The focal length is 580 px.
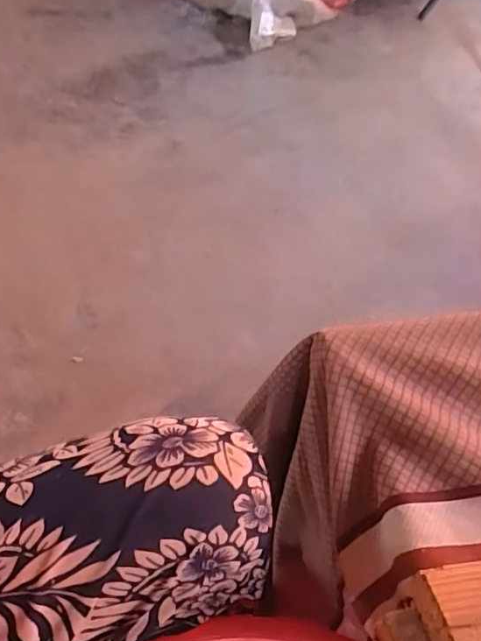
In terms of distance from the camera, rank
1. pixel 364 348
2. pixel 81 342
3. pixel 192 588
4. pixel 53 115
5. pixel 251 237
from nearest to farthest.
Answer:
pixel 192 588, pixel 364 348, pixel 81 342, pixel 251 237, pixel 53 115

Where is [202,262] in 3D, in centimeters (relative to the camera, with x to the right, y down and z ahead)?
(-6.8, -8.2, 100.3)

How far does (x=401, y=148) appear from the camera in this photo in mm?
1220

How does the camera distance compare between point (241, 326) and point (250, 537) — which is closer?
point (250, 537)

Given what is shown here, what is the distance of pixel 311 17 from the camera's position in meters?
1.539

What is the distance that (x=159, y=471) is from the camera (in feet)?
0.843

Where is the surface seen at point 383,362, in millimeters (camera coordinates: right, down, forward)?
(78, 28, 340)

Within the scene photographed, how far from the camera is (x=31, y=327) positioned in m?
0.856

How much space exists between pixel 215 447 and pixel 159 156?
1016 mm

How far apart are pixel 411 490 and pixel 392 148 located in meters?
1.012

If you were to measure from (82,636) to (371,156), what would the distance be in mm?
1086

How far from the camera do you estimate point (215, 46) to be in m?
1.512

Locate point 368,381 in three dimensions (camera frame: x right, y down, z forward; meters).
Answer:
(0.068, 0.037, 0.329)

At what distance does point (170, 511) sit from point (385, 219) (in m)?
0.954

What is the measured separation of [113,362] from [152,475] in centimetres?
60.2

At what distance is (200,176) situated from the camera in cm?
115.1

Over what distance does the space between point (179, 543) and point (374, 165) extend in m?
1.031

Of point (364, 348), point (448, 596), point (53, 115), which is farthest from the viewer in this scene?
point (53, 115)

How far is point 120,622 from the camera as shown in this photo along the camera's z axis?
24.7 cm

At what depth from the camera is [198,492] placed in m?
0.258

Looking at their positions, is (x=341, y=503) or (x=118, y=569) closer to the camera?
(x=118, y=569)

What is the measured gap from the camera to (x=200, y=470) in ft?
0.857
